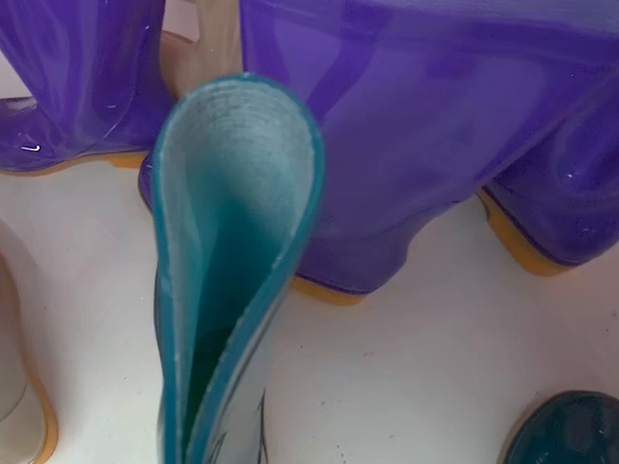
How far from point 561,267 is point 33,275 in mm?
482

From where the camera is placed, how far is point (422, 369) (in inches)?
16.87

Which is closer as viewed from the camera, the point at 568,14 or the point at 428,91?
the point at 568,14

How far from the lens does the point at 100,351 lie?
0.39 m

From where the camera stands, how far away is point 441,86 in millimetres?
251

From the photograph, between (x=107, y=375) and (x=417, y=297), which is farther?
(x=417, y=297)

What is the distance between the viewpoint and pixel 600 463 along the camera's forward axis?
0.37 metres

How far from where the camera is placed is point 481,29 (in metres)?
0.23

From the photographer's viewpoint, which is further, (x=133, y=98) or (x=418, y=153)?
(x=133, y=98)

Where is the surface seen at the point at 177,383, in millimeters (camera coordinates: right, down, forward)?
(-22, 23, 73)

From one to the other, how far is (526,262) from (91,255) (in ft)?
1.32

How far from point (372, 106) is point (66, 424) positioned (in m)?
0.33

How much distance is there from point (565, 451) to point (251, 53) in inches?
12.99

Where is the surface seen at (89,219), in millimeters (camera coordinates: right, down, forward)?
(-226, -13, 442)

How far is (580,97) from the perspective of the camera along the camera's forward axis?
0.26 m

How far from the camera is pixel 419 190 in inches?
12.56

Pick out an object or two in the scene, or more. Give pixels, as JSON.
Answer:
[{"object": "dark teal rain boot", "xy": [225, 215]}]

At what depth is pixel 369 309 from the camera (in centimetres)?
44.6
